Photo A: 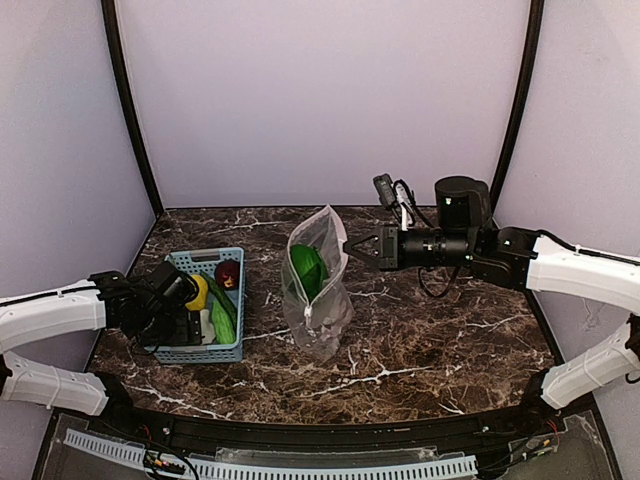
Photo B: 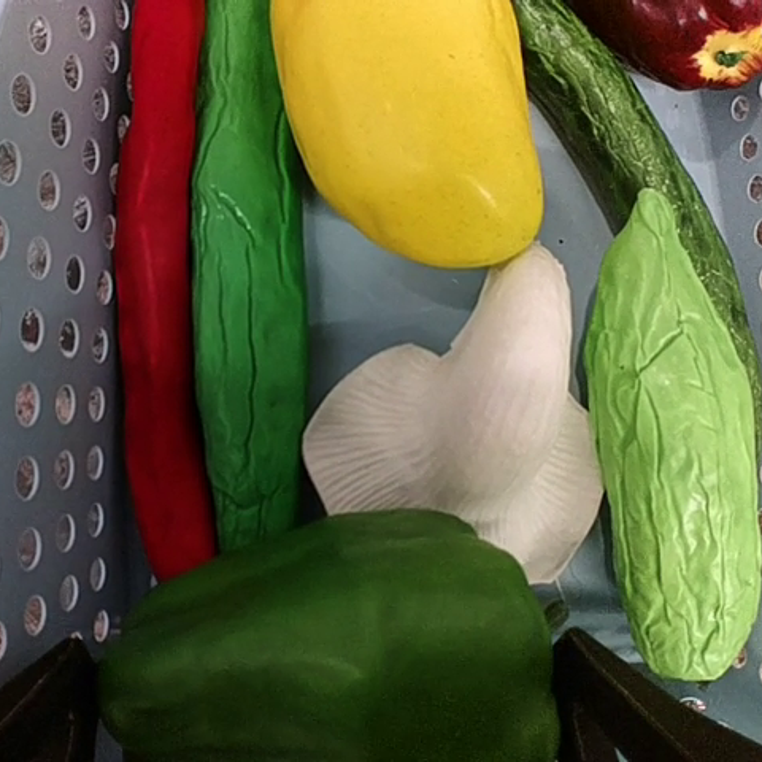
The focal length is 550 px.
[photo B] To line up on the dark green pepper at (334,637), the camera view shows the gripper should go up.
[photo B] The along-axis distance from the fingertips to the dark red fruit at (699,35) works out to 6.0 cm.
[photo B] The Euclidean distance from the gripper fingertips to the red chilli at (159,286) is 9.4 cm.
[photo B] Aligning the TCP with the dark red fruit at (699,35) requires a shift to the right.
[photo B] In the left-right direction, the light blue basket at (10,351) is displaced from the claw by 5.9 cm left.
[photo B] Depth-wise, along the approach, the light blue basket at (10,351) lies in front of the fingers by 2.3 cm.
